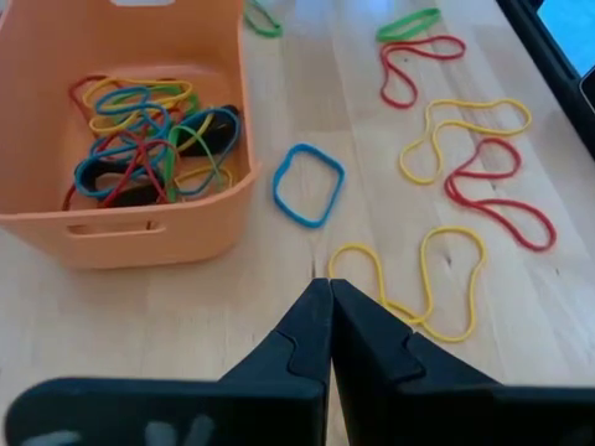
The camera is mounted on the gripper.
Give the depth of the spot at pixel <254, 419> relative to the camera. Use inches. The camera sees the spot at pixel <254, 419> at a depth of 1.4 in.
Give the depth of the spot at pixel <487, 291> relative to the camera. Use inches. The camera sees the spot at pixel <487, 291> at a depth of 9.8 in.
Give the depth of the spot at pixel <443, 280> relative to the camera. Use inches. The camera sees the spot at pixel <443, 280> at a depth of 9.8 in.
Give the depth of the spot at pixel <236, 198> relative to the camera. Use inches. The camera sees the spot at pixel <236, 198> at a depth of 7.1 in.
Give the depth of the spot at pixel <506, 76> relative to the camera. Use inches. The camera sees the spot at pixel <506, 76> at a depth of 14.3 in.
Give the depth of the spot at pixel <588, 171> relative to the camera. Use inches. The camera sees the spot at pixel <588, 171> at a depth of 12.2 in.
